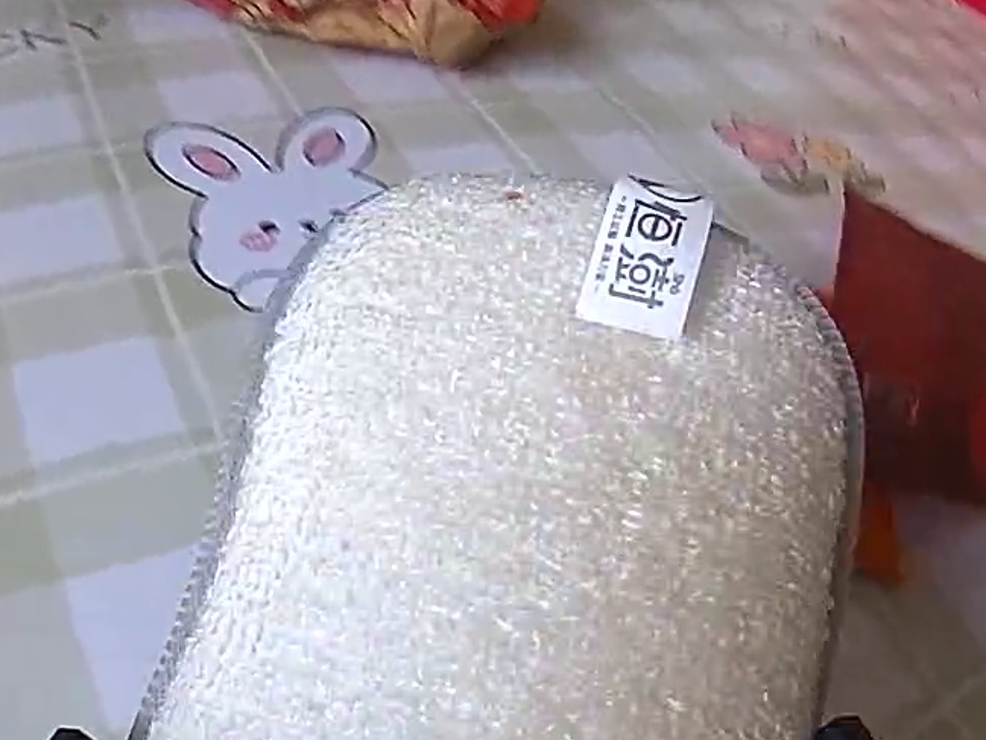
Which is farther away in this picture, the small white label @ x=649, y=260 or the white scrubbing sponge @ x=505, y=678?
The small white label.
How far should the jaws open to grab the small white label @ x=649, y=260?
1.5 cm.
